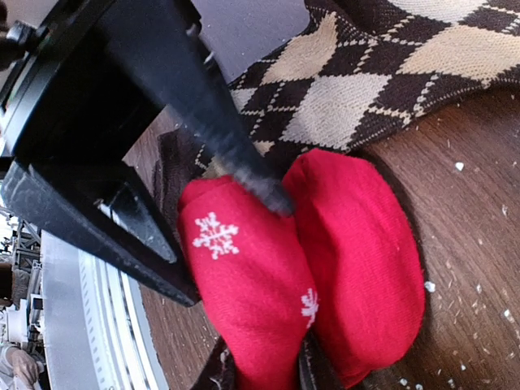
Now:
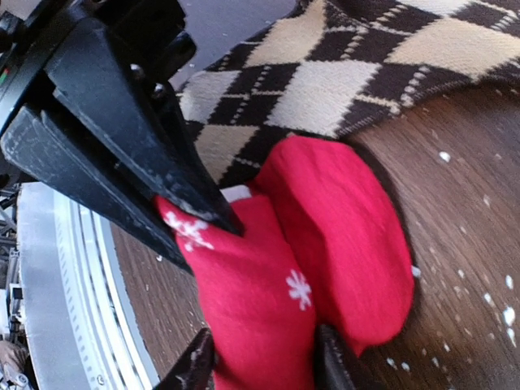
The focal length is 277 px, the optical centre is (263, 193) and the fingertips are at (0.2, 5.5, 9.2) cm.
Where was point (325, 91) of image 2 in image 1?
[339, 105]
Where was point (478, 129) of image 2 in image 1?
[493, 137]
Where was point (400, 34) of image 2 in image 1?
[411, 45]
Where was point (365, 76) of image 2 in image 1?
[377, 89]
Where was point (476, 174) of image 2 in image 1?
[493, 183]
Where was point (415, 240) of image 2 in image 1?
[430, 255]
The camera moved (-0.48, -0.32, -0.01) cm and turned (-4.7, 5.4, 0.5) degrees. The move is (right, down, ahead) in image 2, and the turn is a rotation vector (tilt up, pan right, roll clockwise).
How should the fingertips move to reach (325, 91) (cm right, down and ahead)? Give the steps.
In image 1: (339, 105)
Lens distortion: small
Without the rotation = (339, 105) rotated by (4.7, -5.4, -0.5) degrees = (313, 81)
Parallax in x = 313 − 325 = -12 px
Pixels from centre = 313 − 263 = 50 px
Depth = (focal length × move right − pixels from centre × move ahead) ÷ parallax = (277 × (-0.48) − 50 × (-0.01)) ÷ (-12) = (-132.96 − (-0.5)) ÷ (-12) = -132.46 ÷ (-12) = 11.0 cm
Right of the camera ≈ 2.6 cm
Down from the camera ≈ -4.3 cm
From the fingertips = (right, down, depth) − fingertips = (2.6, -4.3, 11.0) − (0.2, 5.5, 9.2) = (2.4, -9.8, 1.8) cm
Between the fingers? no
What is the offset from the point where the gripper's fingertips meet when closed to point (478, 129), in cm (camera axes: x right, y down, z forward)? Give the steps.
In image 1: (493, 137)
Lens distortion: too large to triangulate
Depth by eye ≈ 7.7 cm
Right of the camera ≈ 7.7 cm
Down from the camera ≈ -2.3 cm
From the fingertips = (right, down, depth) − fingertips = (7.7, -2.3, 7.7) − (0.2, 5.5, 9.2) = (7.5, -7.8, -1.5) cm
Between the fingers? no
